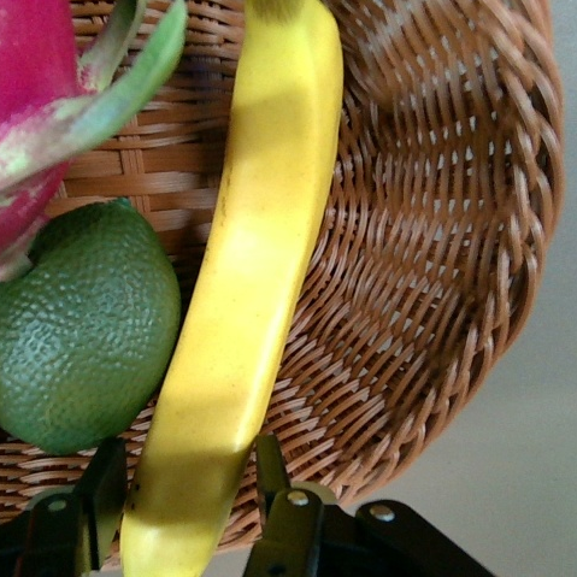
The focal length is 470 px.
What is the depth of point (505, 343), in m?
0.15
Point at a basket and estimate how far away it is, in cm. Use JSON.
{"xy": [387, 264], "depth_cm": 18.1}
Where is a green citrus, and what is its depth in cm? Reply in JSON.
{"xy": [80, 341], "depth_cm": 13.6}
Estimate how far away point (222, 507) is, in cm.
14.6
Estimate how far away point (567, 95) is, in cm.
19.5
